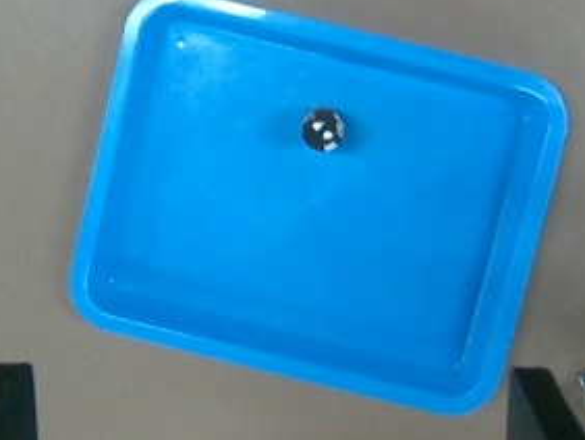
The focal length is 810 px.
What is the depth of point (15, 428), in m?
0.143
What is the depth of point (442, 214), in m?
0.622
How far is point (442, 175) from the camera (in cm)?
61.9
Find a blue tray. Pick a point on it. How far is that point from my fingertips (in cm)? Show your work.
Where the fingertips would meet: pixel (271, 412), depth ~ 16.4 cm
Blue tray: pixel (171, 287), depth ~ 62.8 cm
Ahead = object depth - fingertip depth = 62.8 - 16.4 = 46.4 cm
Right of the fingertips ~ -10.7 cm
Down from the fingertips ~ 7.7 cm
Total distance = sqrt(ahead**2 + right**2 + down**2) = sqrt(46.4**2 + (-10.7)**2 + 7.7**2) = 48.2 cm
